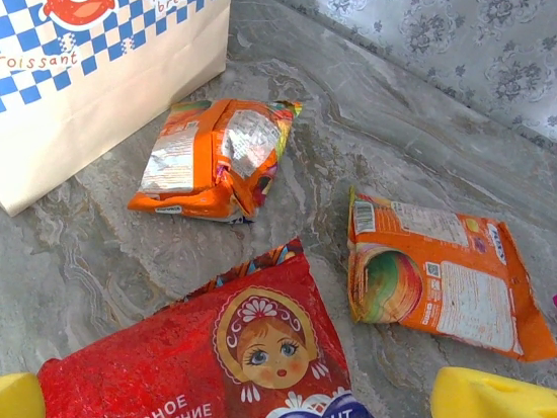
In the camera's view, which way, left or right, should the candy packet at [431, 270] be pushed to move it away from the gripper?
right
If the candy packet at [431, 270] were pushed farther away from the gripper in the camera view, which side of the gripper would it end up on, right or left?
right
